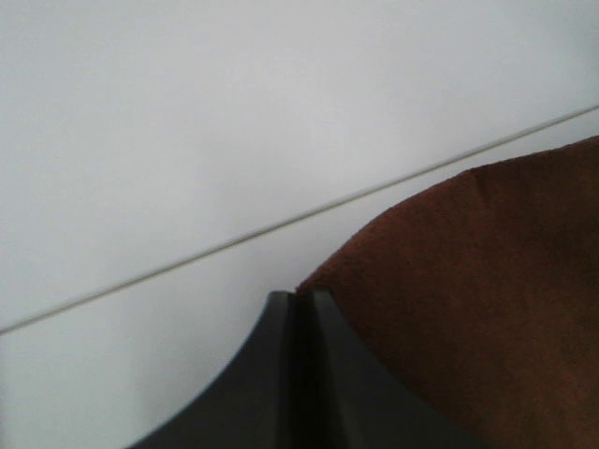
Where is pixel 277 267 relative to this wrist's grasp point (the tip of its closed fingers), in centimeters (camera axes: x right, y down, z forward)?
(-1.1, 0.4, 14.1)

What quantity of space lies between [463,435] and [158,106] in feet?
1.012

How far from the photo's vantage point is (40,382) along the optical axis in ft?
0.762

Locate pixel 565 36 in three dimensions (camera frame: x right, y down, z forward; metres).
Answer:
(0.206, -0.128, 0.358)

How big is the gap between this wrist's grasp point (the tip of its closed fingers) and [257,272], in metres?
0.142

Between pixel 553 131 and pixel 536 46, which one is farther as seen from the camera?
pixel 536 46

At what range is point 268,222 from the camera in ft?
0.910

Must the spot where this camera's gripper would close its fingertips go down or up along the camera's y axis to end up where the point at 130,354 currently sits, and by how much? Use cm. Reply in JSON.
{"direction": "down", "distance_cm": 4.6}

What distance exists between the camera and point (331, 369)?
8.1cm

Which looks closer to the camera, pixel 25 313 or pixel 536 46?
pixel 25 313

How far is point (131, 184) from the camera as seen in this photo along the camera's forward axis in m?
0.294

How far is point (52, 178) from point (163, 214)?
79 mm

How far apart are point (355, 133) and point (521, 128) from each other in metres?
0.111

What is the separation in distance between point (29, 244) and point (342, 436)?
0.267 meters

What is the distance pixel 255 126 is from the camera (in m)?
0.316

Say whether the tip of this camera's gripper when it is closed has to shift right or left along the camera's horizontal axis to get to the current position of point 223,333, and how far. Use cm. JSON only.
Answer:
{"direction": "left", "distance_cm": 3.9}

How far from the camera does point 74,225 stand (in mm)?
279

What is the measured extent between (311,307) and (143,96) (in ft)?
0.894

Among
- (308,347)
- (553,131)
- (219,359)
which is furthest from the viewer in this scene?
(553,131)

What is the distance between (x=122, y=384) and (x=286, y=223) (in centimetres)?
12.1

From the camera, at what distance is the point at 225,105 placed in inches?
12.88

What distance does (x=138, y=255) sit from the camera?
0.878 ft

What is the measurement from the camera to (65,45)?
0.361 meters

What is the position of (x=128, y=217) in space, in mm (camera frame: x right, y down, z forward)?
(-102, 8, 281)

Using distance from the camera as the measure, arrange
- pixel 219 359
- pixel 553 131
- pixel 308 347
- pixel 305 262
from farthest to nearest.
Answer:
1. pixel 553 131
2. pixel 305 262
3. pixel 219 359
4. pixel 308 347

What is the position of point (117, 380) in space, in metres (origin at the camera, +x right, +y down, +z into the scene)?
(-0.090, 0.088, 0.232)

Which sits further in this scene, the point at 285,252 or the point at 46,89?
the point at 46,89
